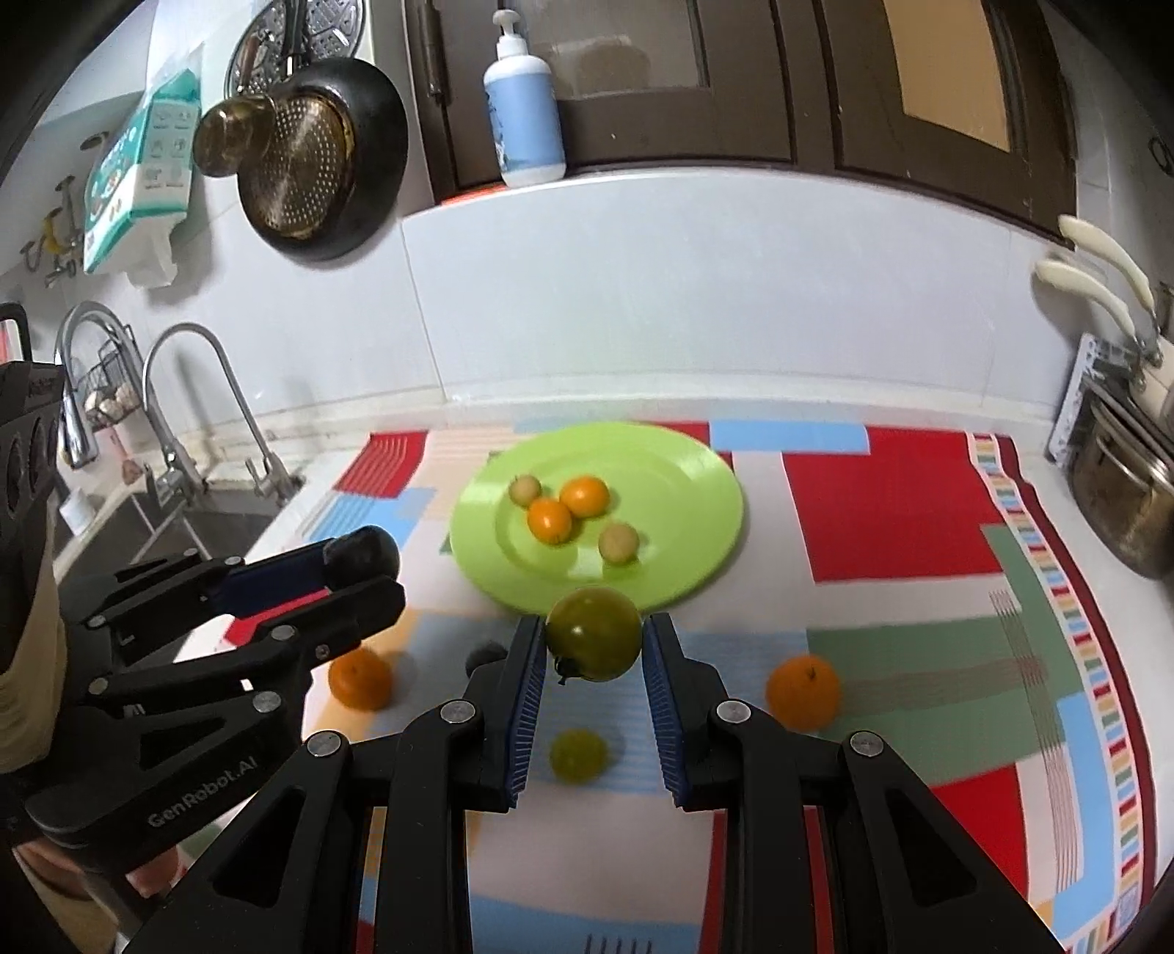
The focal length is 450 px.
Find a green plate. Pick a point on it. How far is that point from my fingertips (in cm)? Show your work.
Where the fingertips would meet: at (597, 629), depth: about 12.9 cm
Green plate: at (670, 485), depth: about 35.7 cm
Ahead = object depth - fingertip depth = 35.7 - 12.9 = 22.8 cm
Right of the fingertips: about 6.0 cm
Down from the fingertips: about -5.2 cm
Distance = sqrt(ahead^2 + right^2 + down^2) = sqrt(22.8^2 + 6.0^2 + (-5.2)^2) = 24.1 cm
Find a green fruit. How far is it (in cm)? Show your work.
Location: (593, 627)
Edges: (593, 587), (593, 681)
Size in the image = 681 - 587 = 94 px
True size: about 2.6 cm
Distance = focal length * true size / size in the image = 450 * 2.6 / 94 = 12.4 cm
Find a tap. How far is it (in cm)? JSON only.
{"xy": [275, 481], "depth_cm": 44.7}
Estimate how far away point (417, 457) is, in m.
0.448
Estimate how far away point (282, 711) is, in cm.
7.0
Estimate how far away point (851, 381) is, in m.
0.373
